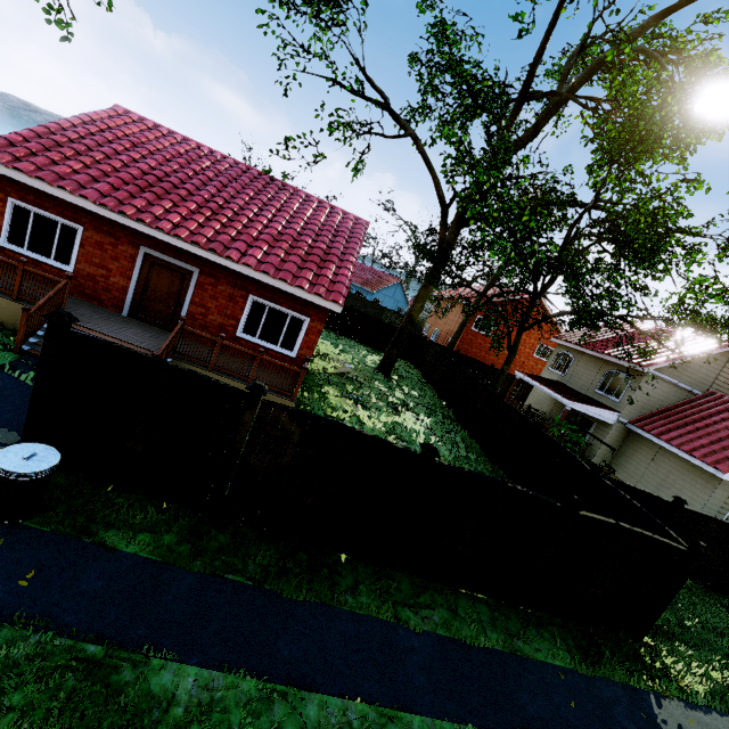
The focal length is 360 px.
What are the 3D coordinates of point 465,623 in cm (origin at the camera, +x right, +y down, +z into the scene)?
(180, 462, 650)

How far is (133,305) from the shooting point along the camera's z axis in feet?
37.2

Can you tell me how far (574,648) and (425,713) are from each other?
4.03 m

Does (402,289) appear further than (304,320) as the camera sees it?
Yes

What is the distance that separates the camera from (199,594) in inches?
199

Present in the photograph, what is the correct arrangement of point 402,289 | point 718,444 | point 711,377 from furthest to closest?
point 402,289 > point 711,377 > point 718,444

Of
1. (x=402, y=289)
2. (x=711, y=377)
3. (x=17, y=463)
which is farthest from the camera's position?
(x=402, y=289)

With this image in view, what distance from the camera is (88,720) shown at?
11.5 ft

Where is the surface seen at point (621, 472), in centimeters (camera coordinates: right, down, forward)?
(1410, 591, 2002)

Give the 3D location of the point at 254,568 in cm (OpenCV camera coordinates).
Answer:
(-170, 316, 563)

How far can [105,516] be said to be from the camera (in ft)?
18.3

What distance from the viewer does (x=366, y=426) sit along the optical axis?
12.7 metres

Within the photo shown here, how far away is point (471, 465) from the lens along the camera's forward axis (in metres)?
13.3

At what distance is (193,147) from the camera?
1416cm

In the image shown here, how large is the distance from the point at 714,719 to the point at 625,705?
2.25 metres

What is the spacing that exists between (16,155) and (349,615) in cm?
1388

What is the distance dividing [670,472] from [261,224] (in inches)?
846

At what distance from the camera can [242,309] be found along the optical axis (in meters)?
11.6

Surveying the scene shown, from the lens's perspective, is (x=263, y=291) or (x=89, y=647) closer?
(x=89, y=647)

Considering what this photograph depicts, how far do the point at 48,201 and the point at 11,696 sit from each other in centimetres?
1190

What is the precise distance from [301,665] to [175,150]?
15.7 m

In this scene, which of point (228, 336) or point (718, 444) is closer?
point (228, 336)

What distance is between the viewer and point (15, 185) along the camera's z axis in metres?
10.2
